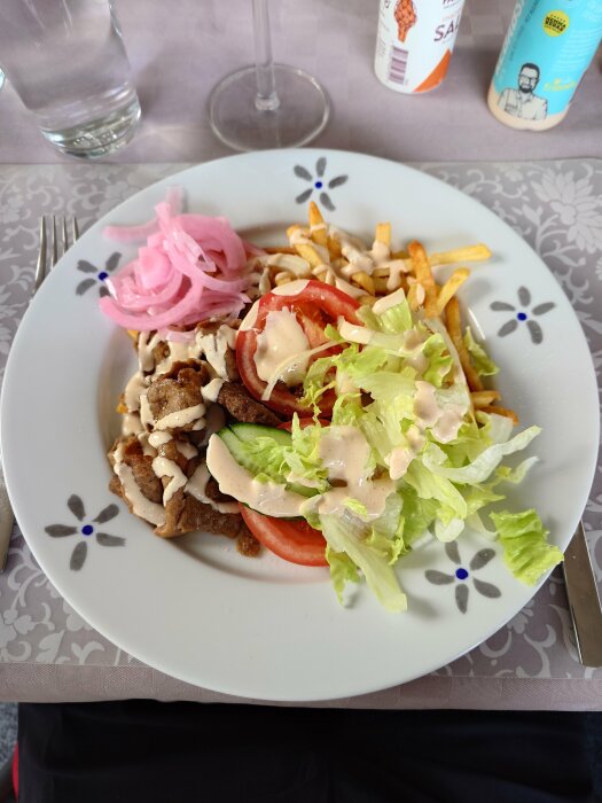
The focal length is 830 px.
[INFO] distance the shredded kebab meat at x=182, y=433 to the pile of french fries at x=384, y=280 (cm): 12.0
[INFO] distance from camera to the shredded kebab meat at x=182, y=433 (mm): 365
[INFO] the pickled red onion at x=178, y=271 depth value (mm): 386
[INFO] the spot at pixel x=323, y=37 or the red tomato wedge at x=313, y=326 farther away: spot at pixel x=323, y=37
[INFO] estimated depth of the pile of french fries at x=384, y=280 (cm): 39.4
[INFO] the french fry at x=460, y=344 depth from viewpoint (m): 0.375
